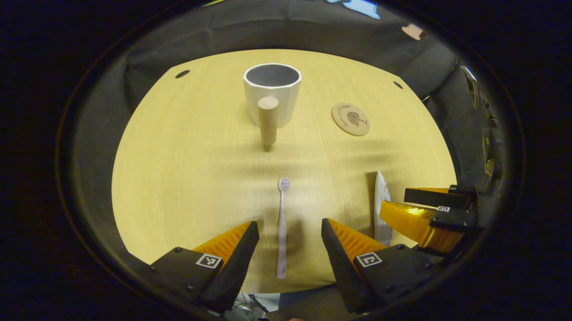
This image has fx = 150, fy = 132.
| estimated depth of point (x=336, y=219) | 19.0 cm |
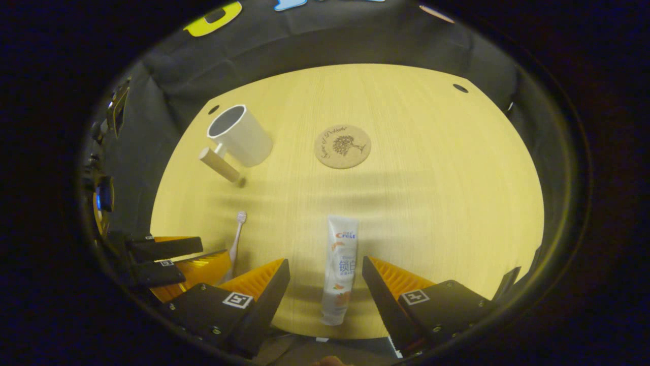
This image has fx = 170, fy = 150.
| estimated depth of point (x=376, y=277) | 11.0 cm |
